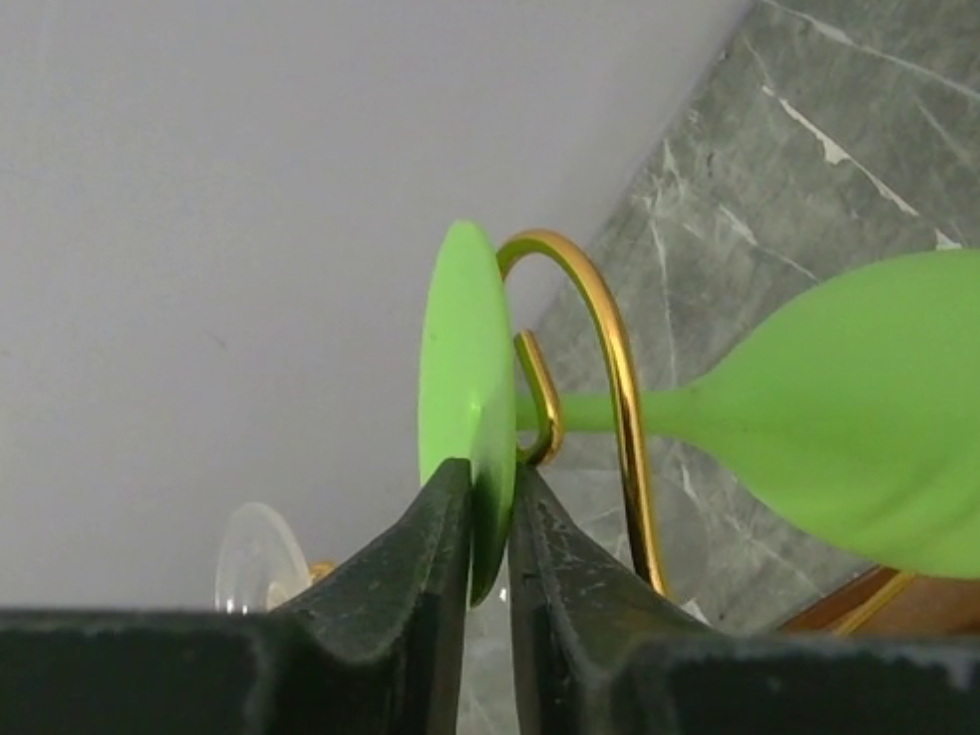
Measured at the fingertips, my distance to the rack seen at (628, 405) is 3.5 cm.
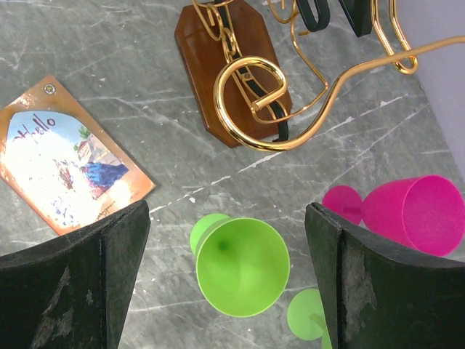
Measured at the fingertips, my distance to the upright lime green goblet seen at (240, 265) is 19.9 cm.
